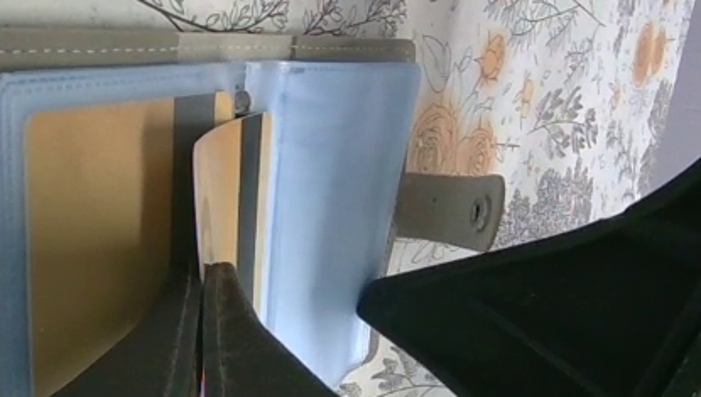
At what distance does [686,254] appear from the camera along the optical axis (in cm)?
17.5

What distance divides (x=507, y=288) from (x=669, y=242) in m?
0.04

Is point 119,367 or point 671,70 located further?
point 671,70

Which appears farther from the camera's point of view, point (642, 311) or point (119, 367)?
point (642, 311)

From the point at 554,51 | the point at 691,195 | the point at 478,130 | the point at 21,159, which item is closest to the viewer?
the point at 21,159

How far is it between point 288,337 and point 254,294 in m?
0.03

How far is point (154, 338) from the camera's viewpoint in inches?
3.85

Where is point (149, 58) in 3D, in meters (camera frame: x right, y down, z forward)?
(-0.041, -0.028, 0.142)

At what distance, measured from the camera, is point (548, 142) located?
0.37 metres

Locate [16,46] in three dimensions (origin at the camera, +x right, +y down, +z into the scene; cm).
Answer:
(-5.7, -2.6, 11.6)

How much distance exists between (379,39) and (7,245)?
0.431 ft

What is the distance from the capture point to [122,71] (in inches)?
5.28

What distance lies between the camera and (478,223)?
223 millimetres

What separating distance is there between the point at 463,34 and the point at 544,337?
116 mm

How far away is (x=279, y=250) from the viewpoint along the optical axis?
0.613ft

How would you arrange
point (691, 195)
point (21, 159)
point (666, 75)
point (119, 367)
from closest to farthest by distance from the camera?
point (119, 367), point (21, 159), point (691, 195), point (666, 75)

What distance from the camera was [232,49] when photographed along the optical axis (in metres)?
0.16

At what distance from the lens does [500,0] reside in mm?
286

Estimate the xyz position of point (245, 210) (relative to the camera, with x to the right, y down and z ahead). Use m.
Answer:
(-0.025, 0.003, 0.169)

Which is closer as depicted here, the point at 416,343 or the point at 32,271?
the point at 32,271

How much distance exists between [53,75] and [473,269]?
126 millimetres

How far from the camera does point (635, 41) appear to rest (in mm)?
464

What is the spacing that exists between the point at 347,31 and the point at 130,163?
0.279ft
